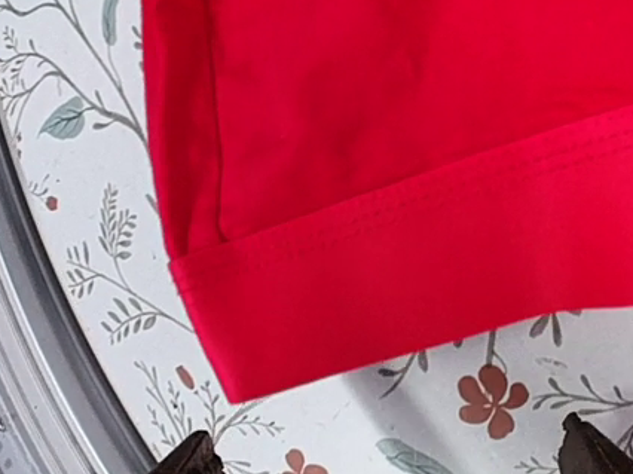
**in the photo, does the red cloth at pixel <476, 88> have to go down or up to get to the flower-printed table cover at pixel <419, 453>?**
down

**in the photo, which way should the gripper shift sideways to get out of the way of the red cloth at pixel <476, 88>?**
left

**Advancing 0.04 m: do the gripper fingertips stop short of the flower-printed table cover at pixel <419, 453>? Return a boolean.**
false

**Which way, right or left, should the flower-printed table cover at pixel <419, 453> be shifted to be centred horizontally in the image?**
left

